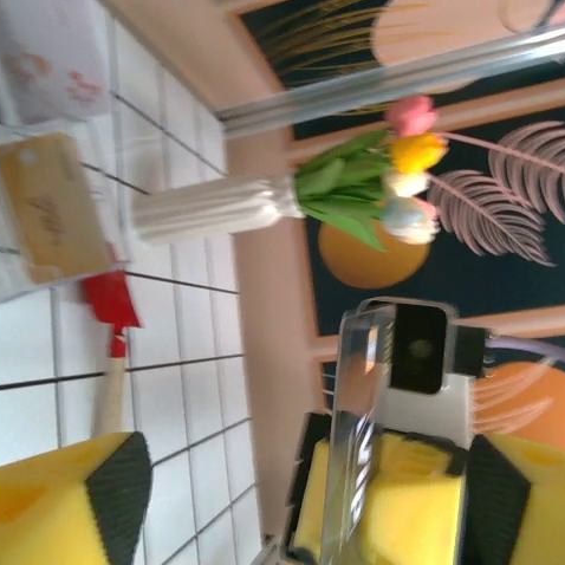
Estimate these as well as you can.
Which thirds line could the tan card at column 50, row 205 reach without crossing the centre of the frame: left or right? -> Left
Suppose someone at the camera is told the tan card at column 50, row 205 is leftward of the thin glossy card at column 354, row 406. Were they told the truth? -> Yes
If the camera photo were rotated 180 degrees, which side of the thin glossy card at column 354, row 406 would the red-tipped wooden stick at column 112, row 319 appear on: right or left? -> Right
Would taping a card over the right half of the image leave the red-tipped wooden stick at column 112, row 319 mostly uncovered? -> Yes
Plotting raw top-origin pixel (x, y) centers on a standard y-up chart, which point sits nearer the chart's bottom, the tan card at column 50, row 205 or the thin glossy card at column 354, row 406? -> The tan card
